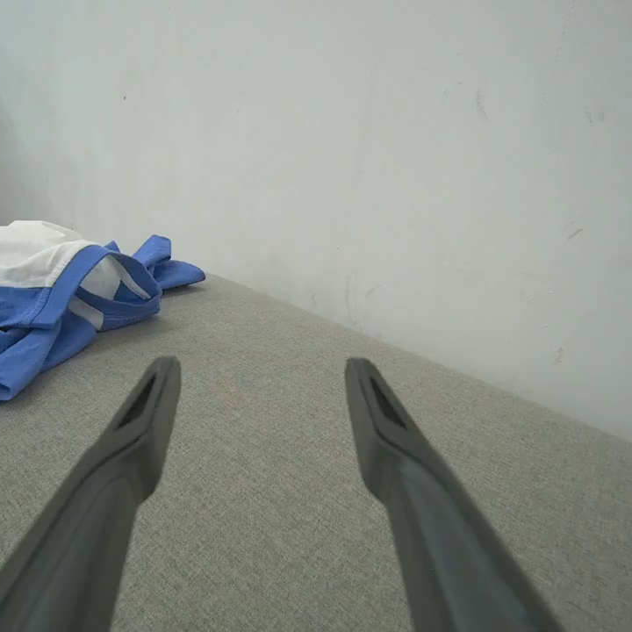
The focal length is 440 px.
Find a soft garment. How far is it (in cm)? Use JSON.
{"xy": [26, 288], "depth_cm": 35.4}
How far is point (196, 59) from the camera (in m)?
0.659
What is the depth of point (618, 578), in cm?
21.1
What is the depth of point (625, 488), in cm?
27.4
